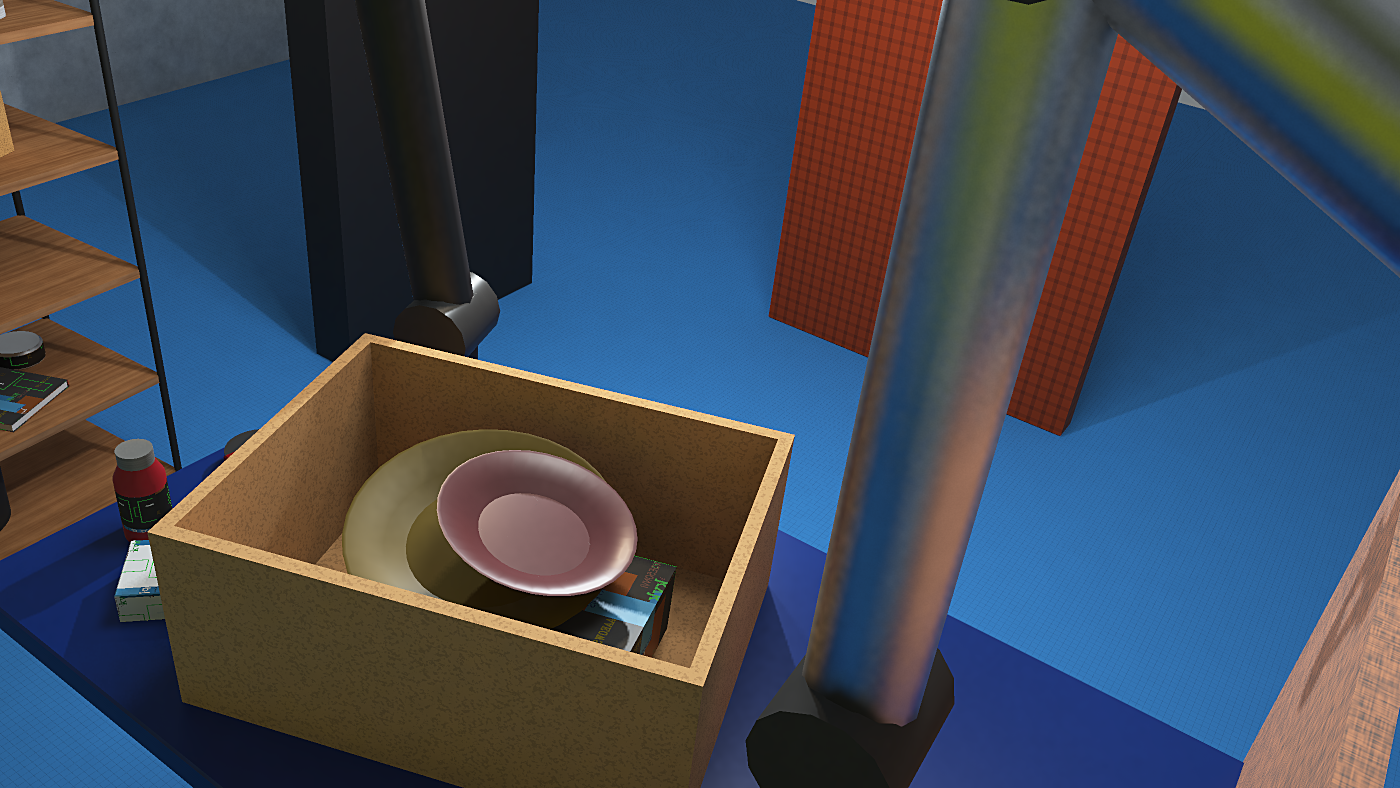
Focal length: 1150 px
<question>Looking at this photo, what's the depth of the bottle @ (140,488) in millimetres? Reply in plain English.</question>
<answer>Looks like 996mm.</answer>
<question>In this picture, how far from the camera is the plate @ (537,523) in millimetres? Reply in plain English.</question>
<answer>The depth is 910mm.</answer>
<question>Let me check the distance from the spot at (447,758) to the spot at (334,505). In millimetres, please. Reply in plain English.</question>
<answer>Around 297mm.</answer>
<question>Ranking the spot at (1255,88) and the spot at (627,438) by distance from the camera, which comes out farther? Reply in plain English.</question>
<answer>The spot at (627,438) is the more distant one.</answer>
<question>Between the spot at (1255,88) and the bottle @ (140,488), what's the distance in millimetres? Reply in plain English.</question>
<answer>Best guess: 916mm.</answer>
